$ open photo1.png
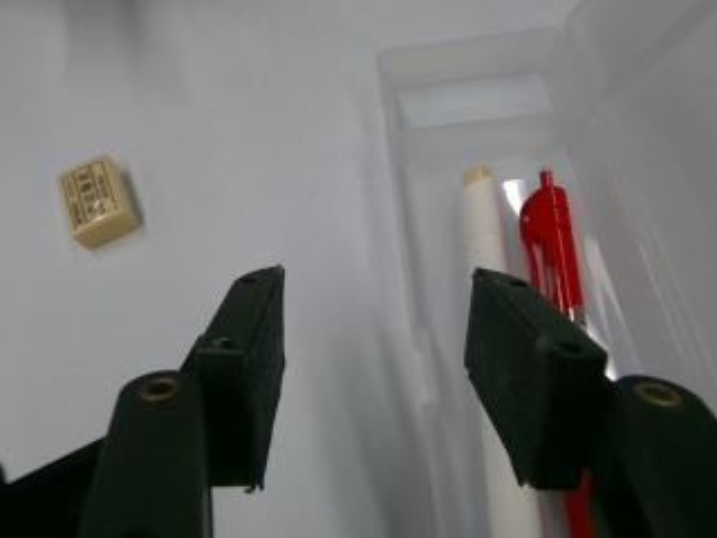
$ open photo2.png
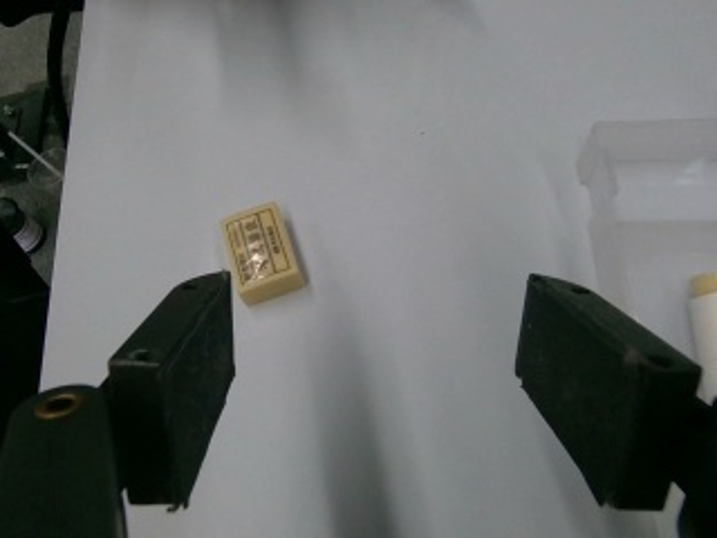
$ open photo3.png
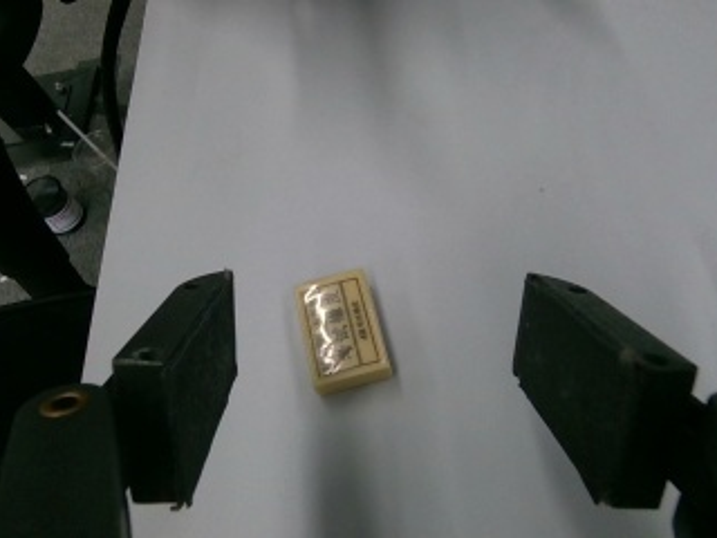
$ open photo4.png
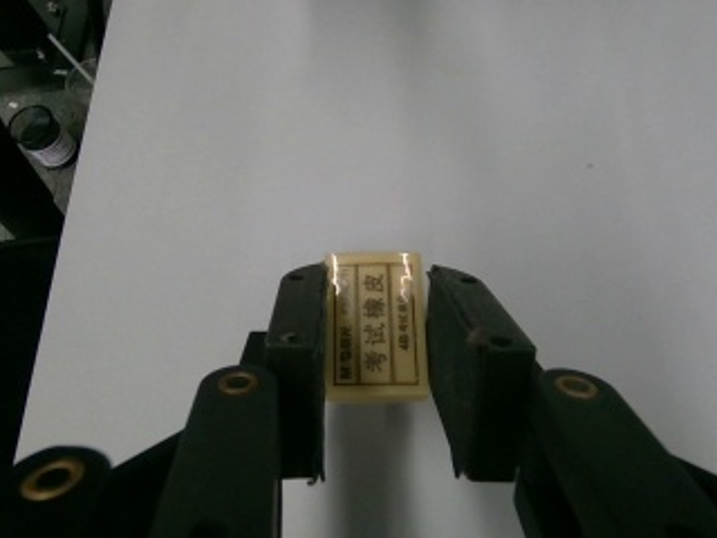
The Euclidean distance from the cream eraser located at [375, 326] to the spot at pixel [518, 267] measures 6.4 cm.
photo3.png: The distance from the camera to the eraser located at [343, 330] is 14.2 cm.
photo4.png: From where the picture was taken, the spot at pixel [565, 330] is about 12.8 cm away.
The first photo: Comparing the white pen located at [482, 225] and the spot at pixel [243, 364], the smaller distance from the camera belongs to the spot at pixel [243, 364].
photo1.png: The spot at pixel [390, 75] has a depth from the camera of 20.3 cm.
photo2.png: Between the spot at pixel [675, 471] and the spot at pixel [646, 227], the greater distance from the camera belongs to the spot at pixel [646, 227].
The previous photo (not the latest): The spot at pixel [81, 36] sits 144.8 cm from the camera.
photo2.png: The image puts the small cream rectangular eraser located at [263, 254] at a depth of 17.2 cm.
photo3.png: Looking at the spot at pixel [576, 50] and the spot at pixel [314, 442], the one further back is the spot at pixel [576, 50].
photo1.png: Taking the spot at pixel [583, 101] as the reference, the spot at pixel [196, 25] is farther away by 5.6 cm.
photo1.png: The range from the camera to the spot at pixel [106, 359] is 16.7 cm.
